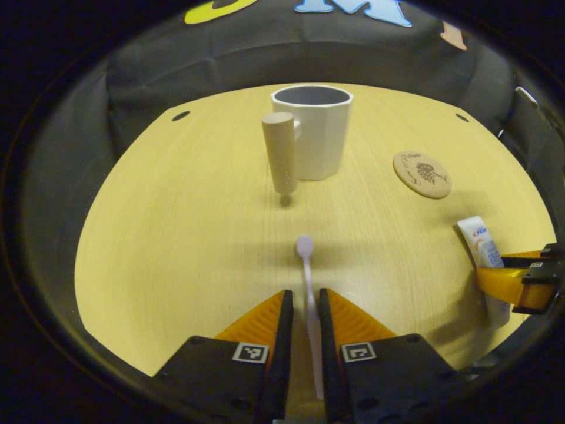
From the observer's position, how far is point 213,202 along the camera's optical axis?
0.726ft

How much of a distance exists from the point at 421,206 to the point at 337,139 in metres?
0.134

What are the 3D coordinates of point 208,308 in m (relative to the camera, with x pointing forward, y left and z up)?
(0.150, 0.075, -0.105)

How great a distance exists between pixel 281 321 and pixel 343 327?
0.036m

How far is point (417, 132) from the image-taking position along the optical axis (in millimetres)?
266

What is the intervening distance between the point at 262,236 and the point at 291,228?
3.0 cm

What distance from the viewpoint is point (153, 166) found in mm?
299

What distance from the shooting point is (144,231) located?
213mm

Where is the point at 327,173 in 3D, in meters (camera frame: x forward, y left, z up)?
(0.213, -0.052, 0.052)

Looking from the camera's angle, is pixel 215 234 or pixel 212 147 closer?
pixel 215 234

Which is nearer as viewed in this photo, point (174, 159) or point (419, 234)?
point (419, 234)

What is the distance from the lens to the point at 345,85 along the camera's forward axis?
0.439 metres

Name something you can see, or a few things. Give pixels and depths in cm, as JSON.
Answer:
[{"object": "coaster", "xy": [422, 173], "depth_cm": 20.3}, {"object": "white cup", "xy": [316, 131], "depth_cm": 16.1}, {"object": "white toothbrush", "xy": [307, 277], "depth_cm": 15.4}]

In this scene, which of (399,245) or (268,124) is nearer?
(268,124)

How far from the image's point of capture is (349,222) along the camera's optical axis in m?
0.183

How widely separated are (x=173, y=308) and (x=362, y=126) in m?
0.408

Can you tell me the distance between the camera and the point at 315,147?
0.586ft

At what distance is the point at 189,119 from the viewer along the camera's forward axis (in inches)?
16.02
